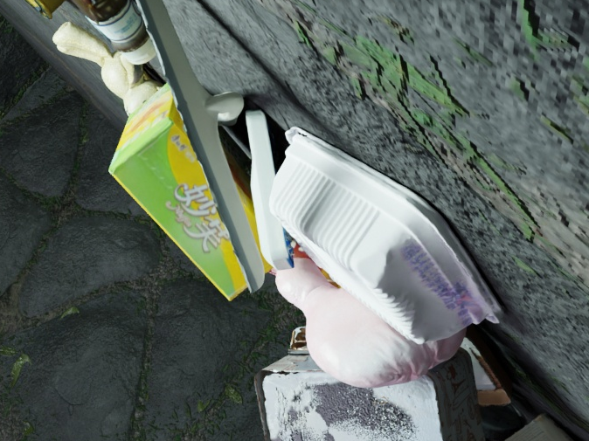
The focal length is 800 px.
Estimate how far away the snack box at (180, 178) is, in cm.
75.1
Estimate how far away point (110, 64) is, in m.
0.919
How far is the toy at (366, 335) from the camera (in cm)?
63.1
